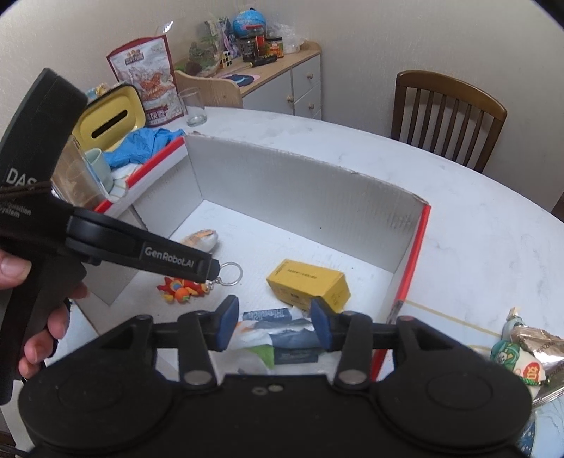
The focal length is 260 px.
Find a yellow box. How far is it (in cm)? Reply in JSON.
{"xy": [310, 286], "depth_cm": 21.6}
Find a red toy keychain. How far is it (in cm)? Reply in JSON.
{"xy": [181, 288], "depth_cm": 26.6}
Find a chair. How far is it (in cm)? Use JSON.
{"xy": [451, 89], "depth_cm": 67.4}
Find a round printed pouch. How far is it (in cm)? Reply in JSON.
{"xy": [200, 237], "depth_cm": 28.7}
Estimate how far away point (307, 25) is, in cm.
79.2
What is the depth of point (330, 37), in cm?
80.0
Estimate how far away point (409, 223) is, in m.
0.207
